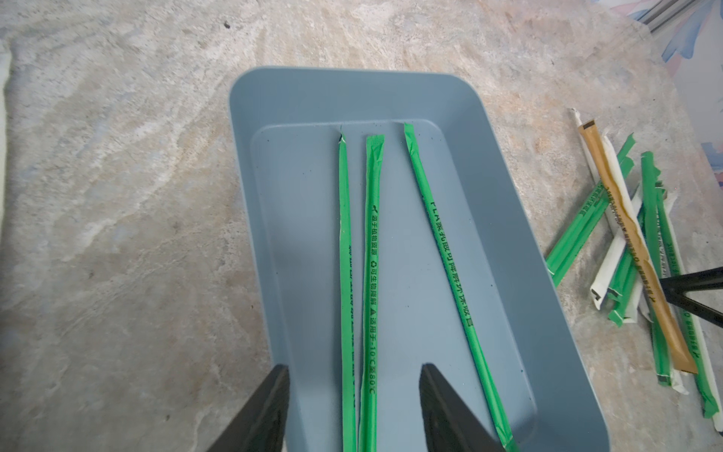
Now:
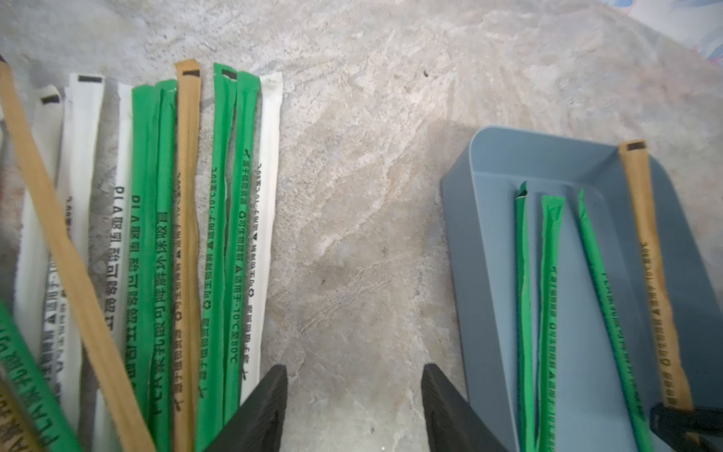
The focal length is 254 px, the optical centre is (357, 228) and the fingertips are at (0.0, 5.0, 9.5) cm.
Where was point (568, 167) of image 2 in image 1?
[395, 103]
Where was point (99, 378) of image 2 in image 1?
out of view
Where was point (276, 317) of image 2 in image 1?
[22, 327]
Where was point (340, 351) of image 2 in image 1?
[119, 345]
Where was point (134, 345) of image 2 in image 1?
out of view
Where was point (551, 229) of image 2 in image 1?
[373, 169]
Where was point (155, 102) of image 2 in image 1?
out of view
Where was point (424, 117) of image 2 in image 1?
[226, 73]
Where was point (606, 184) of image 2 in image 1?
[436, 115]
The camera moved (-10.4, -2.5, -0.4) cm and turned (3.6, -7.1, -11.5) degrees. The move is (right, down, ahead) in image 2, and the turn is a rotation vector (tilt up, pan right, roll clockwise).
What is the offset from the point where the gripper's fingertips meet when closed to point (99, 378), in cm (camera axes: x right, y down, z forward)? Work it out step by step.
Same point in image 1: out of view, so can't triangulate
Estimated depth ~ 10.5 cm
Right of the camera ~ -10.7 cm
Down from the camera ~ 5.8 cm
Offset = (right, down, depth) - fingertips = (-10.7, 5.8, 10.5) - (0.0, 5.0, 9.5) = (-10.7, 0.8, 1.0) cm
Would closing now pinch that exact spot? no
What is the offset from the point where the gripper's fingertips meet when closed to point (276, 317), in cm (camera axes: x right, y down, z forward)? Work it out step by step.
Same point in image 1: (22, 327)
Lens distortion: small
With the camera's turn undone = (22, 327) rotated by (-3.6, 7.1, 11.5) degrees = (80, 272)
Shift in x = 80 - 276 = -196 px
Pixels from centre = 80 - 357 = -277 px
Depth = (focal length * move right - pixels from centre * move ahead) / shift = (254 * (-10.4) - (-277) * (-0.4)) / (-196) = (-2641.6 - 110.8) / (-196) = -2752.4 / (-196) = 14.0 cm
Right of the camera ~ -4.5 cm
Down from the camera ~ 4.6 cm
Offset = (right, down, depth) - fingertips = (-4.5, 4.6, 14.0) - (0.0, 5.0, 9.5) = (-4.5, -0.4, 4.5) cm
Would closing now pinch that exact spot? no
